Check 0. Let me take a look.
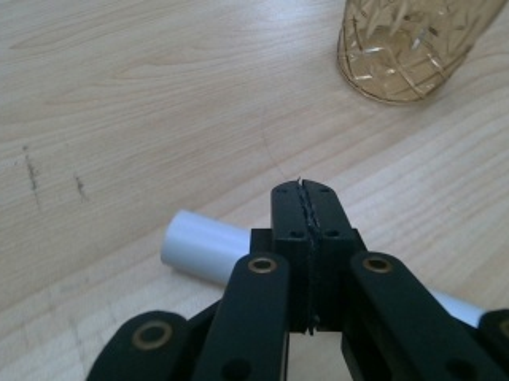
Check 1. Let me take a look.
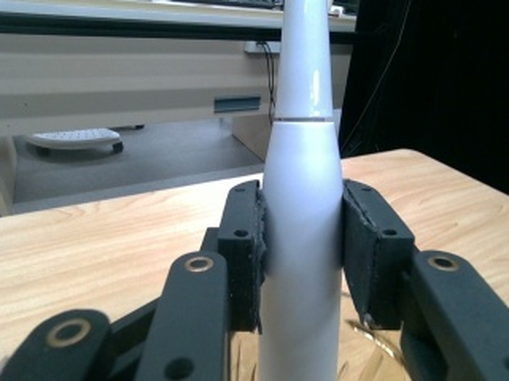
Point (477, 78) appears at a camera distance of 1.11 m.
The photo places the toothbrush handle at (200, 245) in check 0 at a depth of 0.15 m.
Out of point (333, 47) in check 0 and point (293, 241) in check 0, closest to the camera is point (293, 241) in check 0.
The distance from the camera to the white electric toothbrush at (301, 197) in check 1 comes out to 0.09 m.
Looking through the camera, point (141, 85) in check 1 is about 1.24 m away.
